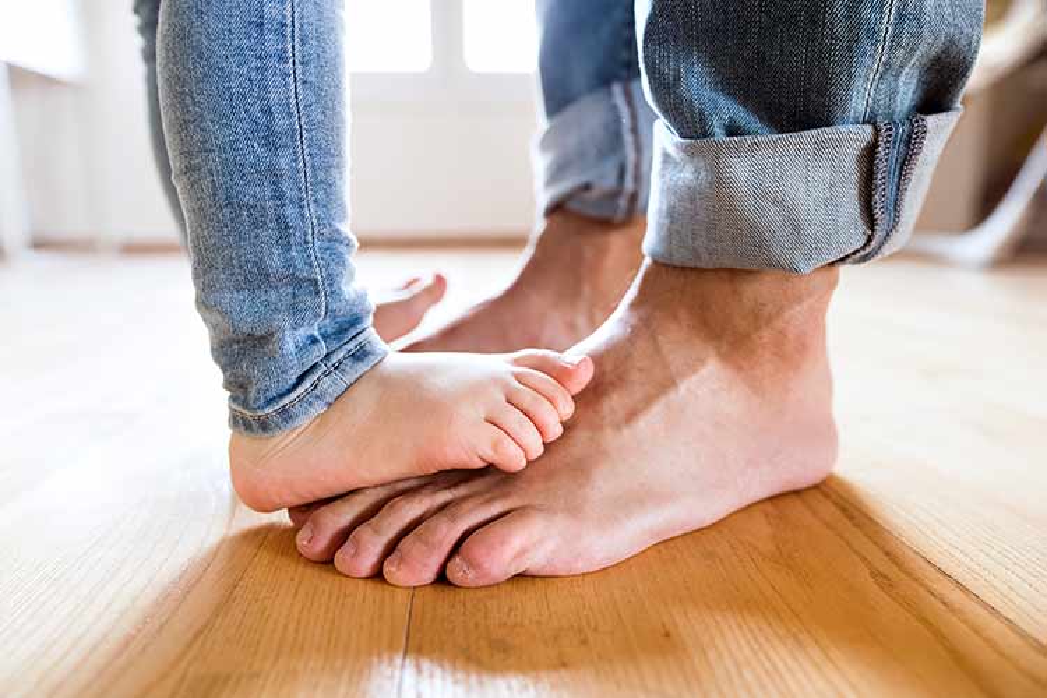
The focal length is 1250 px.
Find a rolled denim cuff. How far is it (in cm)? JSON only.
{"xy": [792, 196], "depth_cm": 58.2}
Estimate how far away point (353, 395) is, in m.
0.611
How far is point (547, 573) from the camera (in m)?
0.578
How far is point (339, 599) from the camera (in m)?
0.558
